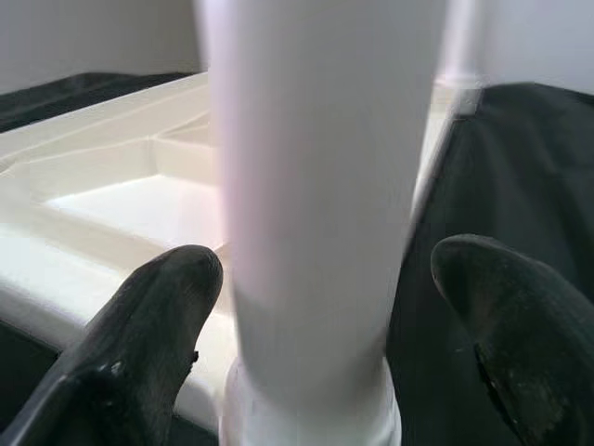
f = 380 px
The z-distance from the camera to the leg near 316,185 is 2.5in.
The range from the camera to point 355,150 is 2.4in.
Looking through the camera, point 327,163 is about 2.5in away.
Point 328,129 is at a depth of 2.4in.
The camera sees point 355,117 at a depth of 2.4in.
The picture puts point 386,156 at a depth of 2.5in.
